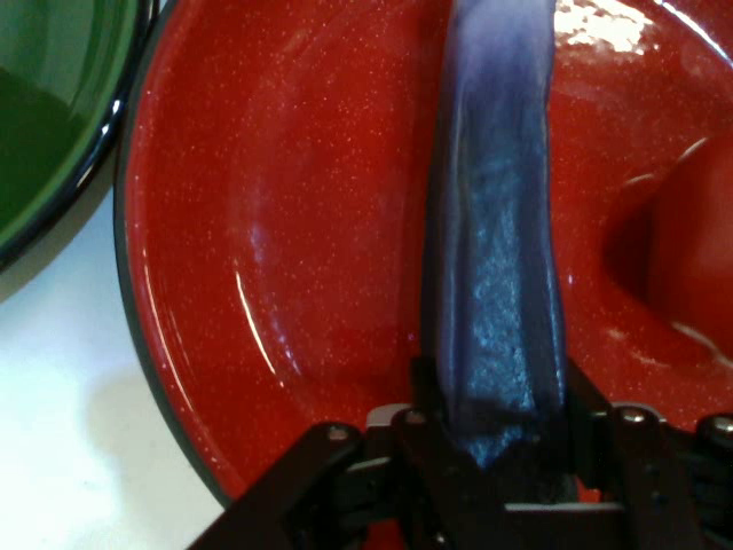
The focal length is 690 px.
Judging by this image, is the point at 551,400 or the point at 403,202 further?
the point at 403,202

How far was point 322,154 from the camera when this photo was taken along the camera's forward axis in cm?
22.0

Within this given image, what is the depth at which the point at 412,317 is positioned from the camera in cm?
21.8

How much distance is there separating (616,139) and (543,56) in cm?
6.2

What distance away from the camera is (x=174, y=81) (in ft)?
0.623

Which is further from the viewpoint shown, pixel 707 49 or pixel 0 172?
pixel 707 49

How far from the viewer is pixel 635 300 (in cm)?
22.6

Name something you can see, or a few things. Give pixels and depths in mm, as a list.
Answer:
- red plate (288, 288): 214 mm

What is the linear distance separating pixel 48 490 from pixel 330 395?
3.40 inches

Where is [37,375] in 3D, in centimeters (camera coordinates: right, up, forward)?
(-9.8, -3.0, 20.9)

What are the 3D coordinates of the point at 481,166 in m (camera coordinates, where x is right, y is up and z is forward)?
(0.029, 0.027, 0.177)

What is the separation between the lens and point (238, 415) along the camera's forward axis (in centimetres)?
19.1

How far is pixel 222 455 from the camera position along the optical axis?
0.179m

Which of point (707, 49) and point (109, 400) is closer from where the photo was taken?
point (109, 400)

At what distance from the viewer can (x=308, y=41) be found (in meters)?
0.218

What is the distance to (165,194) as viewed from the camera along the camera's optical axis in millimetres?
191

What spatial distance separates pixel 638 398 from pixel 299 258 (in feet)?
0.382
